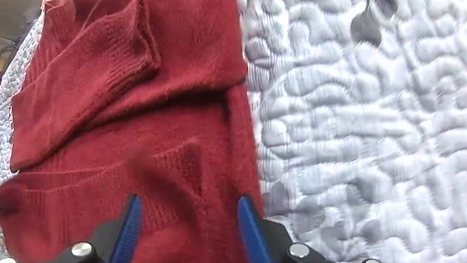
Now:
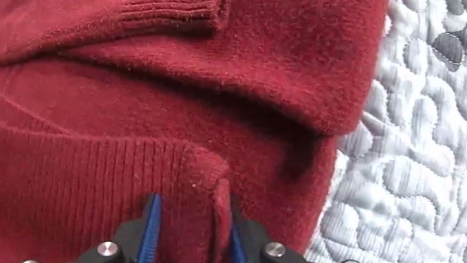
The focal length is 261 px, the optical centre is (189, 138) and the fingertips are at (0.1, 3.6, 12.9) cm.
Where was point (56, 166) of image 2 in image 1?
[109, 191]
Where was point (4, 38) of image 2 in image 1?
[43, 137]
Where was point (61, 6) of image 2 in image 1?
[73, 99]
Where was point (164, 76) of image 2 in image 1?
[143, 107]
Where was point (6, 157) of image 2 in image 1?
[80, 206]
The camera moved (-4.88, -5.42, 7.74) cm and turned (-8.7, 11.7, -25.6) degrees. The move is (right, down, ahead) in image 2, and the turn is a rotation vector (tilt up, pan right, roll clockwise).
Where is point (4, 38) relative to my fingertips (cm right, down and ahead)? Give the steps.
Same point in image 1: (43, 137)
Lens distortion: too large to triangulate
Depth by eye ≈ 20.8 cm
Right of the camera ≈ -19.6 cm
Down from the camera ≈ -10.6 cm
Offset = (right, down, depth) - fingertips = (-19.6, -10.6, 20.8) - (0.1, 3.6, 12.9) = (-19.7, -14.2, 7.9) cm
Would the fingertips close on that exact spot? no
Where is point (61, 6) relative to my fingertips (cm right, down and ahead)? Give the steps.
Same point in image 1: (73, 99)
Lens distortion: too large to triangulate
Depth by eye ≈ 17.8 cm
Right of the camera ≈ -10.7 cm
Down from the camera ≈ -11.0 cm
Offset = (right, down, depth) - fingertips = (-10.7, -11.0, 17.8) - (0.1, 3.6, 12.9) = (-10.8, -14.6, 4.9) cm
Would the fingertips close on that exact spot? no
